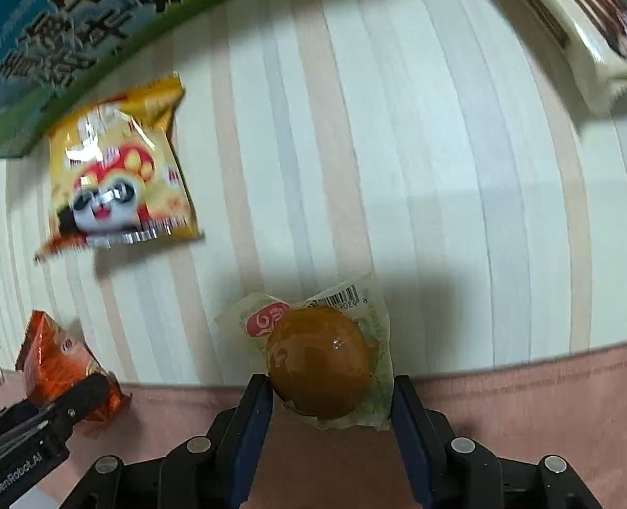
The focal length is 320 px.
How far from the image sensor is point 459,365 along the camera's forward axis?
10.7 cm

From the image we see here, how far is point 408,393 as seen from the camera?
3.73 inches

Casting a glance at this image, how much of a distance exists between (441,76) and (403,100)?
0.73 inches

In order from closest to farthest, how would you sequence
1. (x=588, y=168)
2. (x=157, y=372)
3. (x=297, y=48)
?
(x=588, y=168) < (x=297, y=48) < (x=157, y=372)

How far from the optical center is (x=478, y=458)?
0.057m

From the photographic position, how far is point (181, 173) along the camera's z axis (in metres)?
0.132

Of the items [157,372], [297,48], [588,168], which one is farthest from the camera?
[157,372]

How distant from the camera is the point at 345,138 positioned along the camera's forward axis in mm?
111

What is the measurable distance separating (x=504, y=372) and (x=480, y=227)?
0.186 feet

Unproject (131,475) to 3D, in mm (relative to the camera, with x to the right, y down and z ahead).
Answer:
(-46, 52, 56)

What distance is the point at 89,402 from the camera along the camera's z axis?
0.138 metres

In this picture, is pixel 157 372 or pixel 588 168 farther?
pixel 157 372

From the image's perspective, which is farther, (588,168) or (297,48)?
(297,48)

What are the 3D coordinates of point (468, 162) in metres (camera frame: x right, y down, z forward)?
(0.053, -0.034, 0.101)

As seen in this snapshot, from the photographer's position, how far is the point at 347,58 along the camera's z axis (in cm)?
10.8

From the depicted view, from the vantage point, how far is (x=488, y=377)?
0.104m

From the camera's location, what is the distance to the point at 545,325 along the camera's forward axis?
9.7 centimetres

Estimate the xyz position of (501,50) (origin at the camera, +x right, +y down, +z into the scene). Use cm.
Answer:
(7.0, -8.3, 9.2)

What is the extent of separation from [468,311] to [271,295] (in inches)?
2.93

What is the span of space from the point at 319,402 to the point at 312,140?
9.3 cm

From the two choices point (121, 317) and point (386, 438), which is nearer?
point (386, 438)

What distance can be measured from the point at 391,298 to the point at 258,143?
77 mm

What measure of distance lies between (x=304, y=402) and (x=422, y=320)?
0.051 metres
